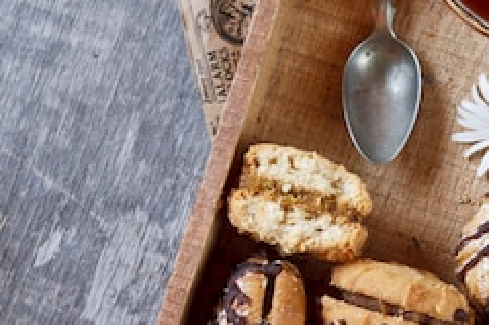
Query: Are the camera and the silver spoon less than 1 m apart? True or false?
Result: True.
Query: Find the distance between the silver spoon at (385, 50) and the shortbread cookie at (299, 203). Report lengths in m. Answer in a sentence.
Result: The straight-line distance between the silver spoon at (385, 50) and the shortbread cookie at (299, 203) is 0.066 m.
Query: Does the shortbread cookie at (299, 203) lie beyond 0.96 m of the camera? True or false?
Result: False.
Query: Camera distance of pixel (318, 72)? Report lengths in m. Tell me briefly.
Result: The range from the camera to pixel (318, 72) is 0.781 m.
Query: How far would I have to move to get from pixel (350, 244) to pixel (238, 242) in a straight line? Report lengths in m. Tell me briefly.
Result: The estimated distance from pixel (238, 242) to pixel (350, 244) is 0.045 m.
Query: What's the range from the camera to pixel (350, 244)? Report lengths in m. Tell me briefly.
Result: The distance between the lens and pixel (350, 244) is 0.747 m.
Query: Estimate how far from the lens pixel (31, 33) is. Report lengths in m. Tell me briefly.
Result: Pixel (31, 33) is at a depth of 0.824 m.
